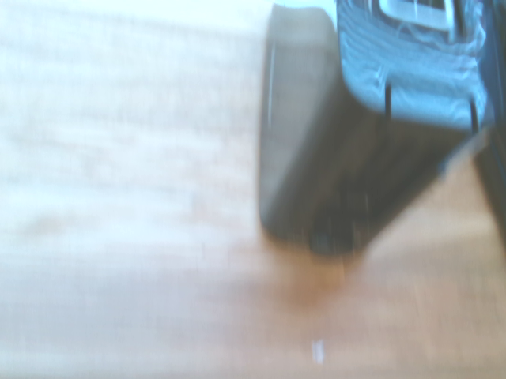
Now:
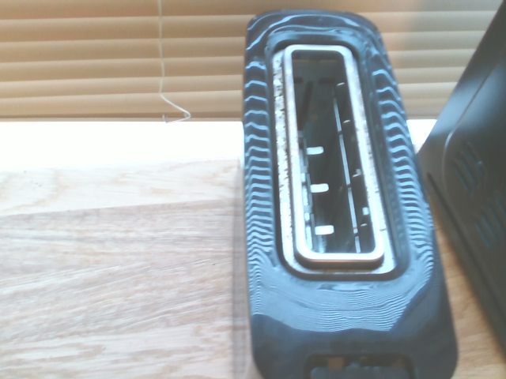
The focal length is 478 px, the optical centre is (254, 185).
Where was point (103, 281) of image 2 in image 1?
[139, 87]
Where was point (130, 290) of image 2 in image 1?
[165, 100]
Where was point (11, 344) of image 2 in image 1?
[48, 123]
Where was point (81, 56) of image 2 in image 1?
out of view
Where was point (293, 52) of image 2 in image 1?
out of view
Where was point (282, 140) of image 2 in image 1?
out of view
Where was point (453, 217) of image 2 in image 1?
hidden
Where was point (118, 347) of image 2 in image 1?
[152, 144]
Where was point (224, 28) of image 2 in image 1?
out of view
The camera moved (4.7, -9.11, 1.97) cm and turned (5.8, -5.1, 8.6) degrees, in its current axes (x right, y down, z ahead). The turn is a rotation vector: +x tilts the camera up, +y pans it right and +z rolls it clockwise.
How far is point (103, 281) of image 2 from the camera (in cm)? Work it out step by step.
In image 1: (139, 87)
Lens distortion: small
With the camera's turn undone = (139, 87) rotated by (-5.8, 5.1, -8.6) degrees = (175, 152)
Parallax in y = 152 - 281 = -129 px
Pixels from centre = 152 - 185 = -33 px
Depth = (focal length × move down - pixels from centre × move ahead) / parallax = (478 × (-9.11) - (-33) × 1.97) / (-129) = (-4354.58 - (-65.01)) / (-129) = -4289.57 / (-129) = 33.3 cm
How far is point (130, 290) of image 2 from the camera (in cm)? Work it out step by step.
In image 1: (165, 100)
Lens distortion: small
With the camera's turn undone = (165, 100) rotated by (-5.8, 5.1, -8.6) degrees = (201, 161)
Parallax in y = 161 - 290 = -129 px
Pixels from centre = 161 - 185 = -24 px
Depth = (focal length × move down - pixels from centre × move ahead) / parallax = (478 × (-9.11) - (-24) × 1.97) / (-129) = (-4354.58 - (-47.28)) / (-129) = -4307.3 / (-129) = 33.4 cm
